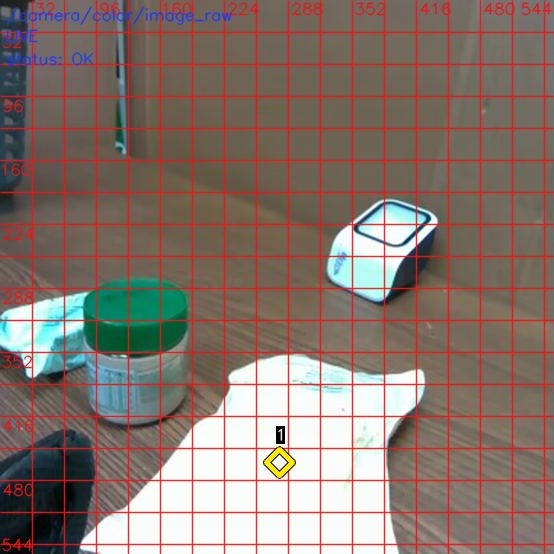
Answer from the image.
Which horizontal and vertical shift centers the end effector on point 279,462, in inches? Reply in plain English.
I'd say 1.8 in to the left and 6.2 in down.
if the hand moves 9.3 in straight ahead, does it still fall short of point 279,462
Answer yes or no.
No
